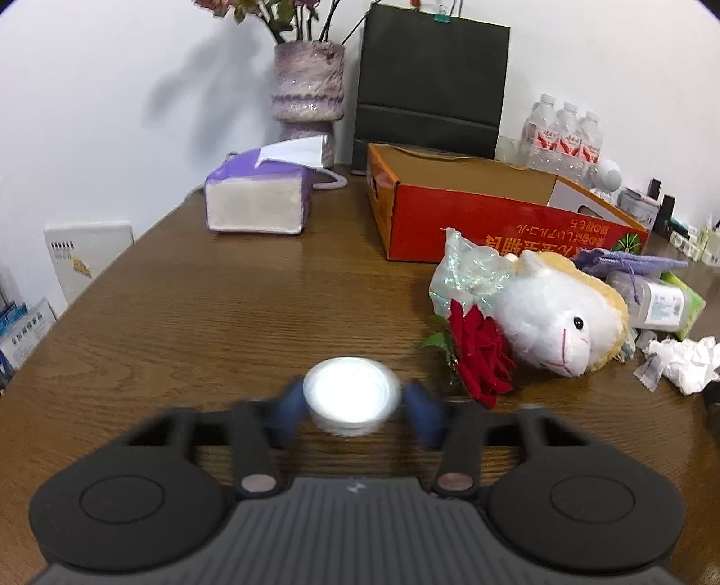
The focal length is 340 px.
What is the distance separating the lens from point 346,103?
575 millimetres

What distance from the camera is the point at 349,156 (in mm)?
624

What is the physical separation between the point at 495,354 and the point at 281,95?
0.531 m

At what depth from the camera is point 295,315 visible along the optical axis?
225 mm

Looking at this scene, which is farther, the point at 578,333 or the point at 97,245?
the point at 97,245

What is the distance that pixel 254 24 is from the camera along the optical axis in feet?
1.577

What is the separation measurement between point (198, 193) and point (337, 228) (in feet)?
0.815

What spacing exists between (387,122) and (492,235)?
34.2 cm

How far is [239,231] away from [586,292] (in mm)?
304

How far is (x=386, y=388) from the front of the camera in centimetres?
15.0

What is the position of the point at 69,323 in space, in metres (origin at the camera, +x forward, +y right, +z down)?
(0.193, -0.229, 0.016)

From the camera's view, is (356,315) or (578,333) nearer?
(578,333)

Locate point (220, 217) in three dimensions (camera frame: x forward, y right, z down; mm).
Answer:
(307, -137, -85)

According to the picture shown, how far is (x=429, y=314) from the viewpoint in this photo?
0.771ft

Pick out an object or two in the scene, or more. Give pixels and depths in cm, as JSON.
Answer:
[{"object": "black paper bag", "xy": [432, 85], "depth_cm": 47.2}, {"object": "purple tissue box", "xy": [256, 198], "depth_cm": 30.0}, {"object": "round white tub", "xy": [351, 396], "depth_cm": 14.6}, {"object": "brown table", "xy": [202, 305], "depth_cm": 22.5}, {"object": "red cardboard box", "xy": [486, 215], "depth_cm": 26.8}, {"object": "vase", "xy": [308, 99], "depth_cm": 47.4}]

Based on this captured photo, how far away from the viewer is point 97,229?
718 mm

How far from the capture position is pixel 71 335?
0.182m

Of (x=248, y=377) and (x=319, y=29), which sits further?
(x=319, y=29)
